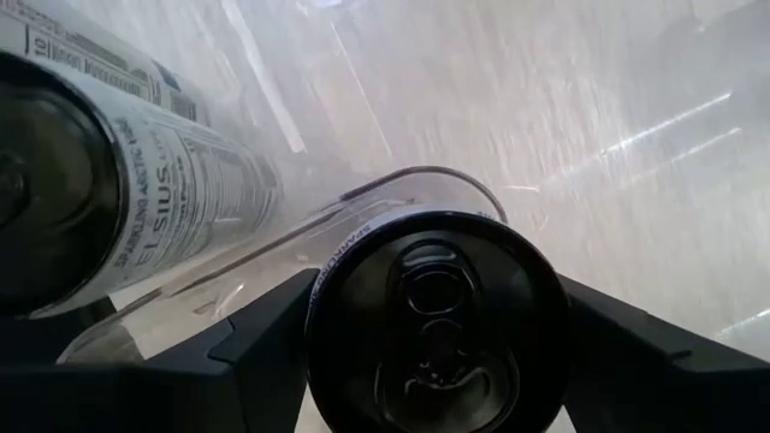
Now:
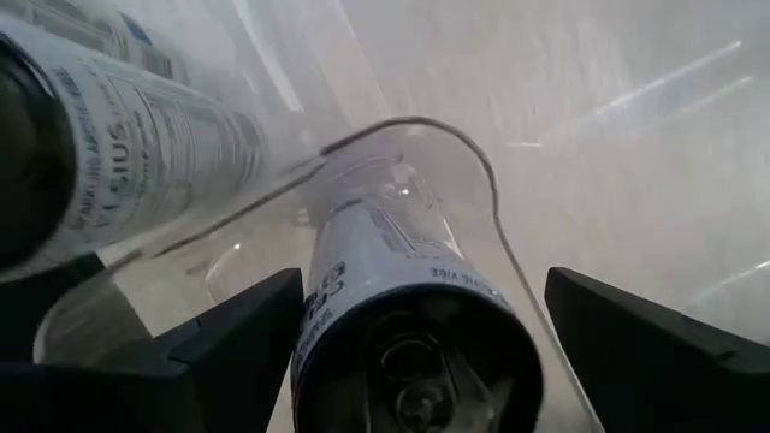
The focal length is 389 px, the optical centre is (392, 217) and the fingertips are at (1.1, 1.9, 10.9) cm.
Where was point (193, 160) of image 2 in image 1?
[221, 202]
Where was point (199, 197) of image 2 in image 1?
[216, 239]
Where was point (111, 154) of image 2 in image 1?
[156, 196]
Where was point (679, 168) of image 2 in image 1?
[678, 212]
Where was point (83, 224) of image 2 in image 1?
[126, 262]
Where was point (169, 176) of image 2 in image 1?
[200, 216]
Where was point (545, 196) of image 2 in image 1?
[552, 238]
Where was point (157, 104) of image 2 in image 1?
[195, 148]
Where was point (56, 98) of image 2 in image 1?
[117, 145]
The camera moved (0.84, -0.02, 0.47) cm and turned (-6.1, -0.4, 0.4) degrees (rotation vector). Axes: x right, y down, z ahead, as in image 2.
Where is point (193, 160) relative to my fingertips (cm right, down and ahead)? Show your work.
In image 1: (221, 202)
Lens distortion: small
With the camera's turn undone = (221, 202) rotated by (6.1, 0.4, -0.4) degrees = (222, 162)
Shift in x = 222 - 193 = 29 px
Pixels from centre = 222 - 392 = -170 px
Depth = (focal length * move right - pixels from centre * move ahead) / shift = (389 * 0.84 - (-170) * 0.47) / 29 = (326.76 - (-79.9)) / 29 = 406.66 / 29 = 14.0 cm
Right of the camera = (x - centre x) * depth / focal length = (193 - 392) * 14.0 / 389 = -7.2 cm
Down from the camera = (y - centre y) * depth / focal length = (160 - 217) * 14.0 / 389 = -2.1 cm
From the fingertips = (right, down, depth) - fingertips = (-7.2, -2.1, 14.0) - (1.1, 1.9, 10.9) = (-8.3, -4.0, 3.1) cm
Is that point where the fingertips would close? no
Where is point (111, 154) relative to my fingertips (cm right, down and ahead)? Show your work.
In image 1: (156, 196)
Lens distortion: small
With the camera's turn undone = (156, 196) rotated by (6.1, 0.4, -0.4) degrees = (157, 156)
Shift in x = 157 - 111 = 46 px
Pixels from centre = 157 - 392 = -235 px
Depth = (focal length * move right - pixels from centre * move ahead) / shift = (389 * 0.84 - (-235) * 0.47) / 46 = (326.76 - (-110.45)) / 46 = 437.21 / 46 = 9.5 cm
Right of the camera ≈ -7.0 cm
Down from the camera ≈ -1.6 cm
From the fingertips = (right, down, depth) - fingertips = (-7.0, -1.6, 9.5) - (1.1, 1.9, 10.9) = (-8.1, -3.5, -1.4) cm
Is that point where the fingertips would close? no
